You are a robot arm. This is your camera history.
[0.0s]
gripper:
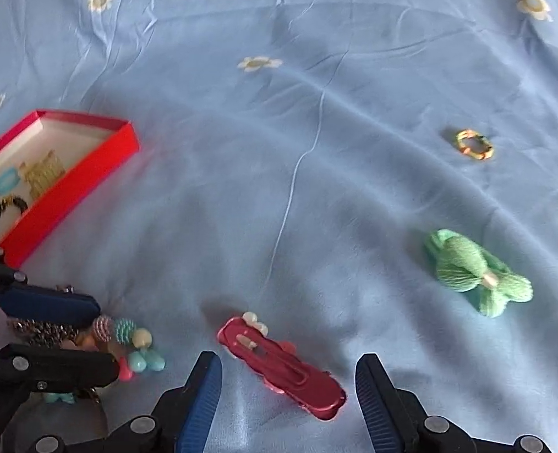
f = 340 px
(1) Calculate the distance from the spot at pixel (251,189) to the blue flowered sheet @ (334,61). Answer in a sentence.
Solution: I'd say 19.3 cm.
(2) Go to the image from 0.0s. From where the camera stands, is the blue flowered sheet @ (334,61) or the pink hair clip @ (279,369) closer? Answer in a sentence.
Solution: The pink hair clip is the nearer one.
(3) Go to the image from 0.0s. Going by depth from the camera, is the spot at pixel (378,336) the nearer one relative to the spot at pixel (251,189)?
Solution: yes
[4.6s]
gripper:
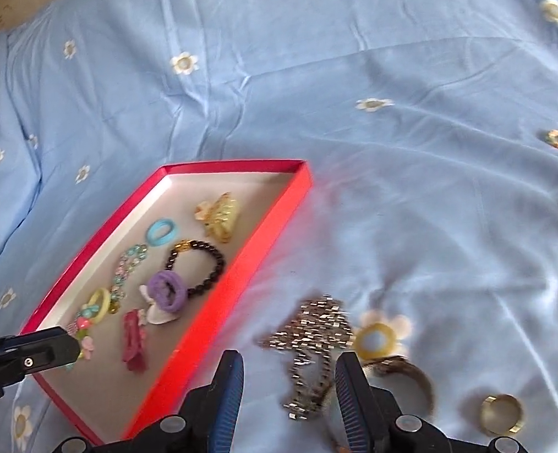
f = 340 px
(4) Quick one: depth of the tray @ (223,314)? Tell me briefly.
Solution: Somewhere near 22.7 cm.
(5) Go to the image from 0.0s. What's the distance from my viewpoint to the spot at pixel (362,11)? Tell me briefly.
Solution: Somewhere near 32.2 cm.
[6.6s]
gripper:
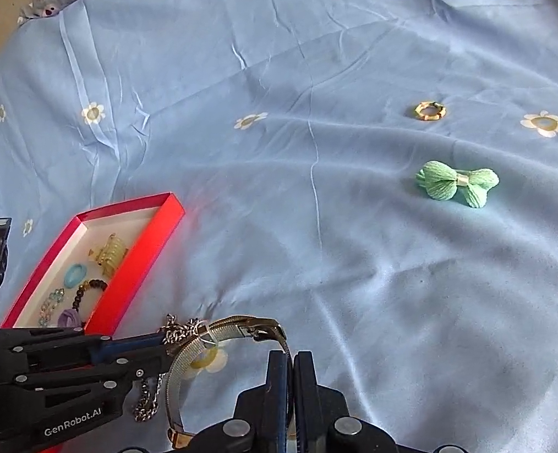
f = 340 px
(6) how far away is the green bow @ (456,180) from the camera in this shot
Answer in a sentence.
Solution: It's roughly 17.6 cm from the lens.
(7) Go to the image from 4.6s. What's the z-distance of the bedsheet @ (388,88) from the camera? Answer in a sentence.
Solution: The depth is 40.0 cm.
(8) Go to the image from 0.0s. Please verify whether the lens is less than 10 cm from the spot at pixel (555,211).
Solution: no
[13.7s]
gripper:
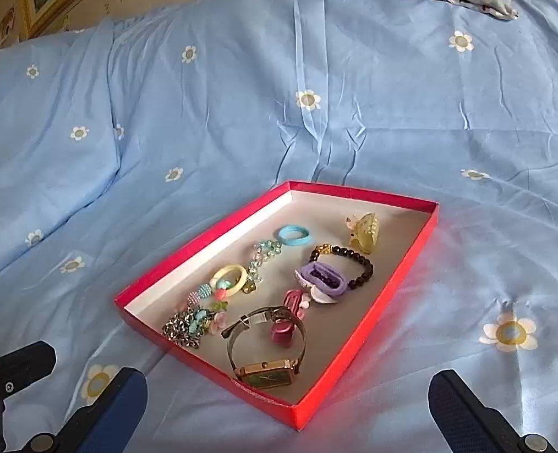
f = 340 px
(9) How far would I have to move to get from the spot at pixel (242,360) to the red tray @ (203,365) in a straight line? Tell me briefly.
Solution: About 3.5 cm.
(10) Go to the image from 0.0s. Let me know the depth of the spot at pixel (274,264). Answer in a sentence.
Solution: Its depth is about 16.4 cm.
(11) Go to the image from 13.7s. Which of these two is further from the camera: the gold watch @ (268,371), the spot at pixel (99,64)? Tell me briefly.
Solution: Farther: the spot at pixel (99,64)
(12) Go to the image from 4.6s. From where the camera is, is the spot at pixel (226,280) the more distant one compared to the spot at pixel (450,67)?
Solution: no
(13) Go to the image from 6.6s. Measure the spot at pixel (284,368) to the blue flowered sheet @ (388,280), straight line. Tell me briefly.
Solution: About 9.8 cm.
